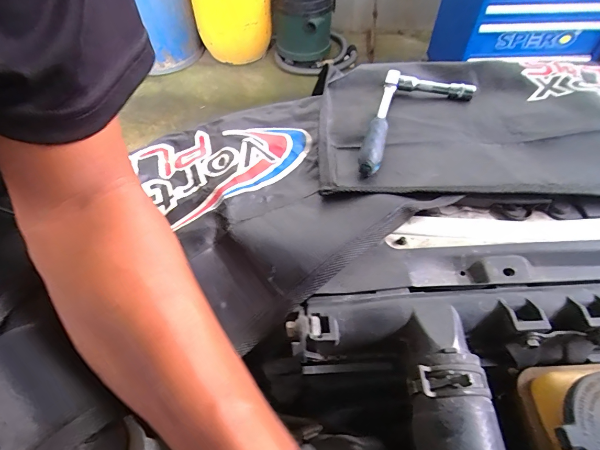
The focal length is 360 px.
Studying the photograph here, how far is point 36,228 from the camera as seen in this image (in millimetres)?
245

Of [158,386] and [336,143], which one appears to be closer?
[158,386]

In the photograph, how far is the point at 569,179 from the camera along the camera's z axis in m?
0.353

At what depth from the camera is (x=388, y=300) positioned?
0.279 m

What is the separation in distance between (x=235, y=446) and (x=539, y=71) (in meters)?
0.543

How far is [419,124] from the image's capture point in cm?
42.5

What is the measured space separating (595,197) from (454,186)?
13.1 centimetres

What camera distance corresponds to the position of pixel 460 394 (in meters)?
0.222

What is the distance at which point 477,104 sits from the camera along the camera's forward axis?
441mm

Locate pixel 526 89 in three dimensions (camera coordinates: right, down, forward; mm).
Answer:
(273, -163, 435)

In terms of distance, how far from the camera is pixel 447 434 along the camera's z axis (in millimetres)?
211

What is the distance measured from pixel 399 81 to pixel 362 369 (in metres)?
0.342

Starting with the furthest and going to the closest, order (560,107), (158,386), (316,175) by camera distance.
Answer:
1. (560,107)
2. (316,175)
3. (158,386)

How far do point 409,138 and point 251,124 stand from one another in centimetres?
18.3

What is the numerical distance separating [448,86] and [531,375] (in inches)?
13.17

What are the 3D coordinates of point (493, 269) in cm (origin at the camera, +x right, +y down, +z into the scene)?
(16.1, 3.7, 30.1)

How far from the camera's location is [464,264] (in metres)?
0.309

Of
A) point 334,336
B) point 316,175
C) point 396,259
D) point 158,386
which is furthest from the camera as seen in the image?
point 316,175

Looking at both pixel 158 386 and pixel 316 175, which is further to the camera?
pixel 316 175

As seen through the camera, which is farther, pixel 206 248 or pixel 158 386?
pixel 206 248

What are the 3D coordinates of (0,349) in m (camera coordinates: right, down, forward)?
(-0.198, 0.082, 0.239)

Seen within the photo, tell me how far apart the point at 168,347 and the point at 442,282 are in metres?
0.213

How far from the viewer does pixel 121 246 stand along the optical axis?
0.229 m
